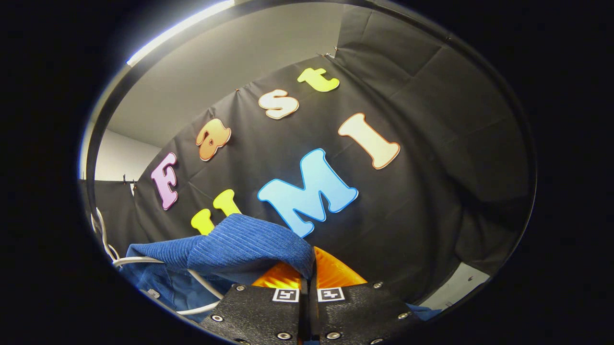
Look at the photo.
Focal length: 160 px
what is distance between the surface at (x=179, y=175) and the surface at (x=354, y=126) Looks like 0.931m.
What depth does the camera see the surface at (x=337, y=213) at? 0.553m, roughly.
distance camera the surface at (x=225, y=201) The surface at (x=225, y=201) sits about 0.568m away.
Let me know the depth of the surface at (x=422, y=213). Approximately 0.530m.
How far are the surface at (x=198, y=155) and the surface at (x=422, y=213) from each other? Best guess: 1.126m.
